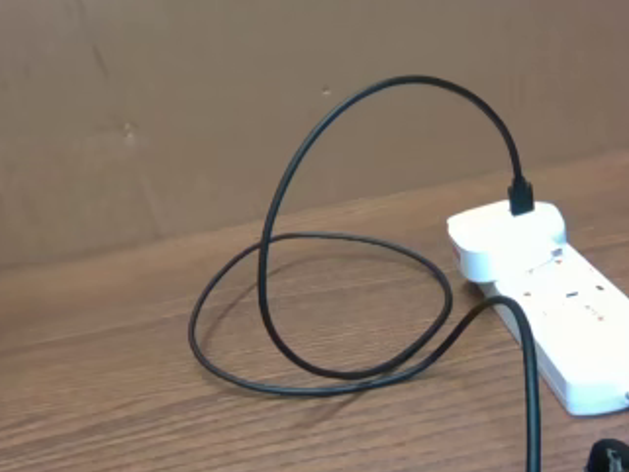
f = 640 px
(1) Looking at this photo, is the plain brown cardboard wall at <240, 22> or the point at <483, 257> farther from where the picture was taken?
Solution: the plain brown cardboard wall at <240, 22>
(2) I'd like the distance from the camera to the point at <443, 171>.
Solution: around 61.1 centimetres
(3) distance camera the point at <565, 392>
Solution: around 32.8 centimetres
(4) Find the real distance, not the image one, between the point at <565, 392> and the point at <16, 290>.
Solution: around 49.9 centimetres
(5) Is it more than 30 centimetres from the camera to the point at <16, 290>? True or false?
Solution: true
